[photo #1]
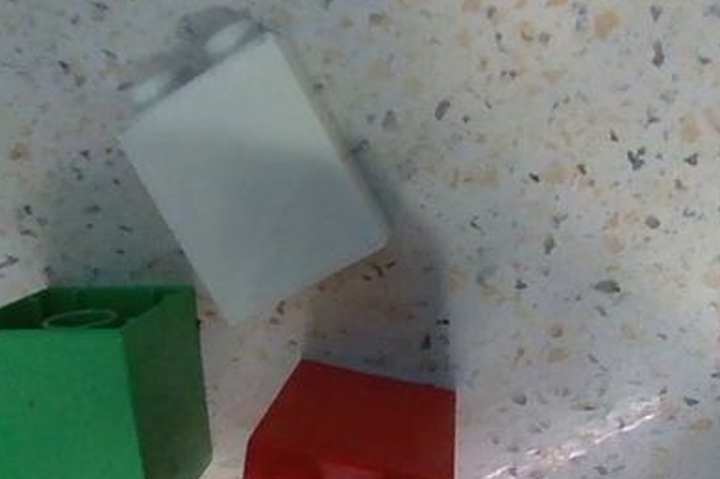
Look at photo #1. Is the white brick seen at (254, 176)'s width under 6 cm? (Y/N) Y.
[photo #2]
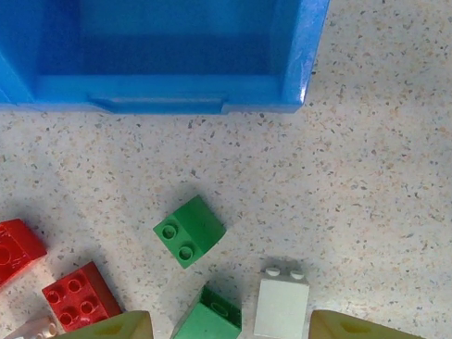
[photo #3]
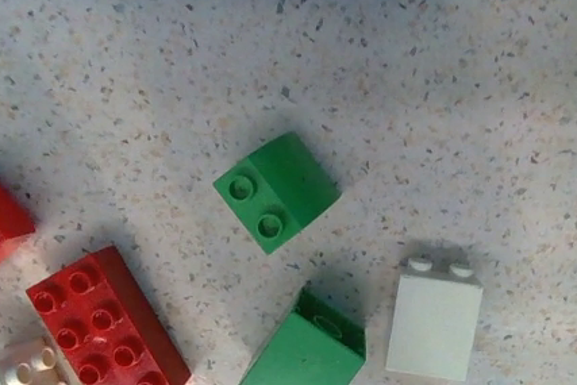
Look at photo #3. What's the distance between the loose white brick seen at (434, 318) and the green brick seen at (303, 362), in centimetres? 5.1 cm.
